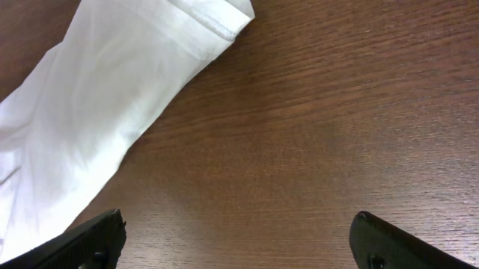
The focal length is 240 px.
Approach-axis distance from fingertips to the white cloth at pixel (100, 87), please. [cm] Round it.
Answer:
14 centimetres
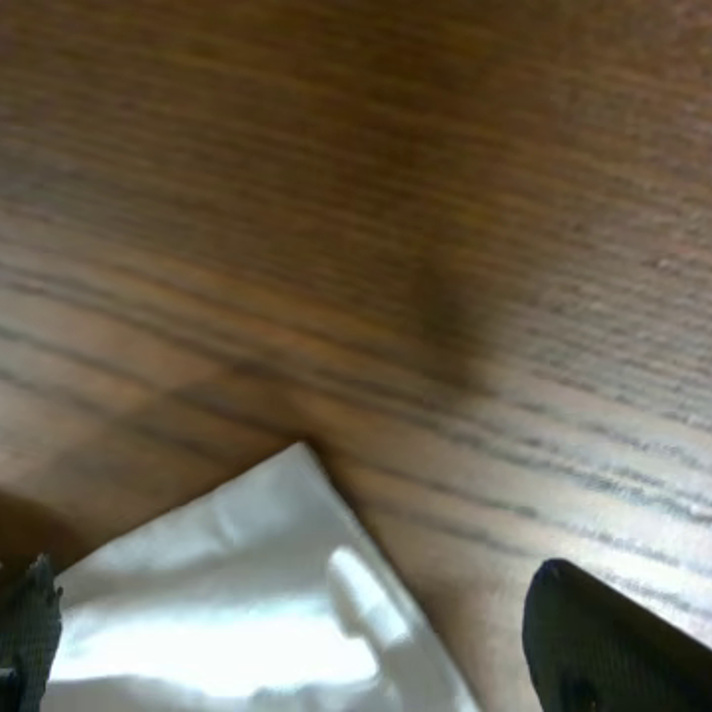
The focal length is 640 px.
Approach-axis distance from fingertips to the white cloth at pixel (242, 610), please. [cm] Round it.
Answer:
3 centimetres
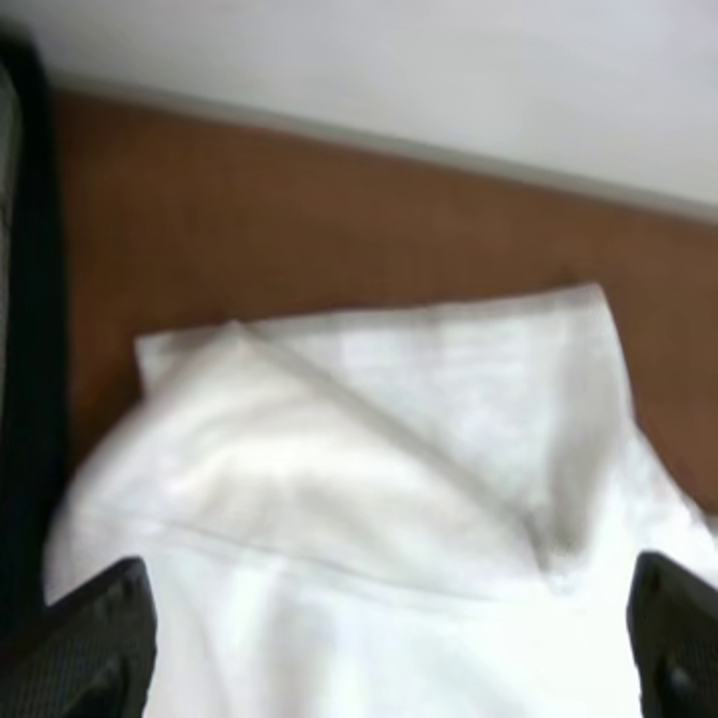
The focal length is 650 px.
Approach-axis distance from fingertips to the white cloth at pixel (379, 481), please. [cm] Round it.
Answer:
12 centimetres
